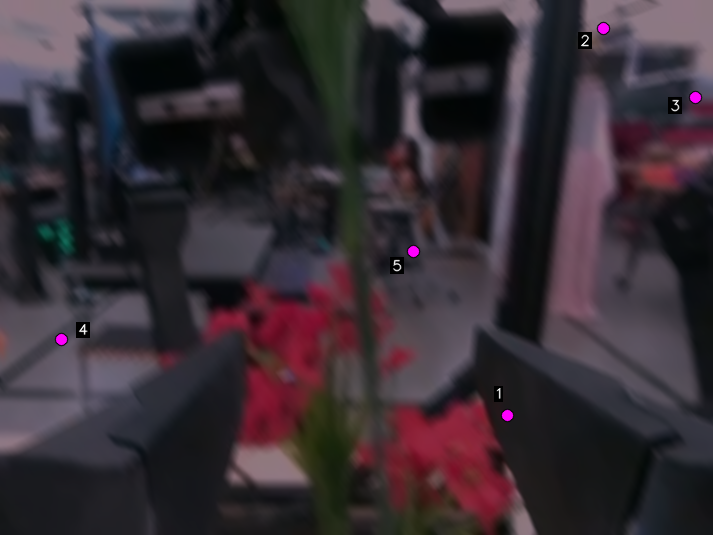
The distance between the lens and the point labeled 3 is 474 cm.
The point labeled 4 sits 301 cm from the camera.
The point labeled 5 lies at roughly 419 cm from the camera.
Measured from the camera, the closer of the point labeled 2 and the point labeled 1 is the point labeled 1.
